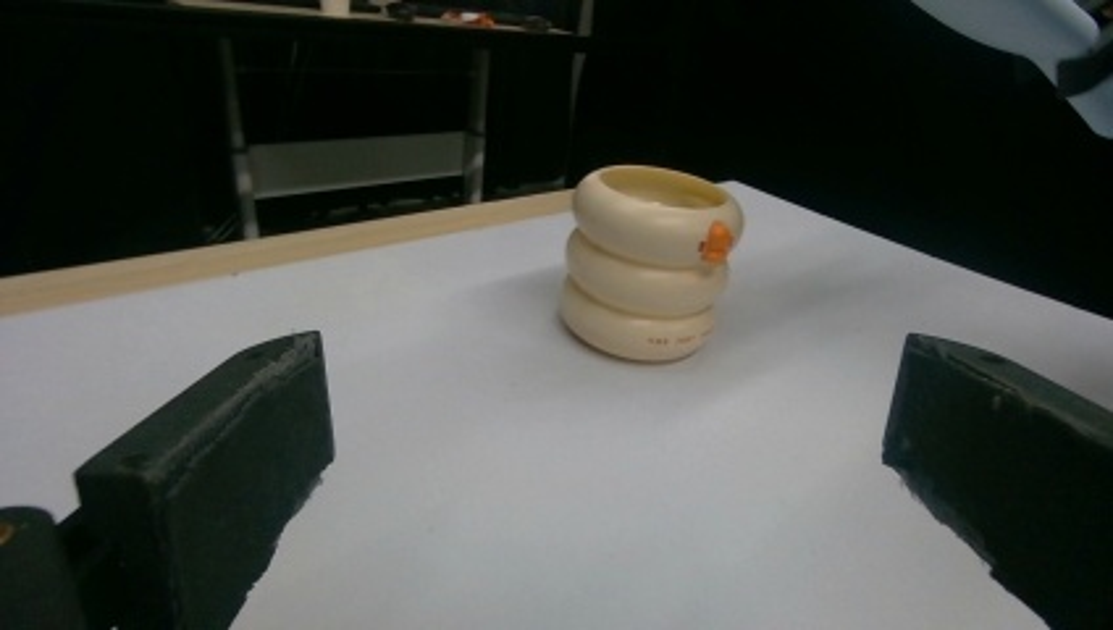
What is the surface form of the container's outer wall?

Stacked, rounded horizontal rings

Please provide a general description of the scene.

The photograph shows a single cream container with a small orange detail standing on a white surface, viewed from between two dark gripper jaws. A strip of light wood runs along the far edge of the surface. The background is largely dark, with a metal-legged structure holding a few items at the upper left.

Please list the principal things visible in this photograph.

A cream-coloured ringed container, a white tabletop, two dark gripper jaws, a metal-legged structure in the background and part of a pale object at the upper right are visible.

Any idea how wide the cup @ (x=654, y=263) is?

9.7 centimeters

